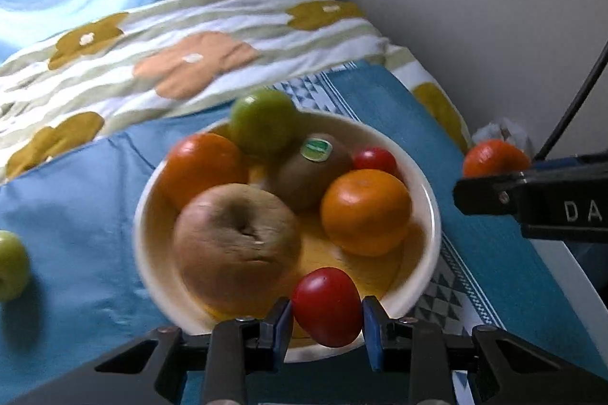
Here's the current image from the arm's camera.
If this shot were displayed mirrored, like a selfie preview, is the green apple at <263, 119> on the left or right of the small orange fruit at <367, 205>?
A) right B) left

A

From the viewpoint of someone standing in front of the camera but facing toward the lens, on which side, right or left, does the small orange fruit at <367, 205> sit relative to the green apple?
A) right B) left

B

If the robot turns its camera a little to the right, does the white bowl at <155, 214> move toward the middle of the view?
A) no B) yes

A

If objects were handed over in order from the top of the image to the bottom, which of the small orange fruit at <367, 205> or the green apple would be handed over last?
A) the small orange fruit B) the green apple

A

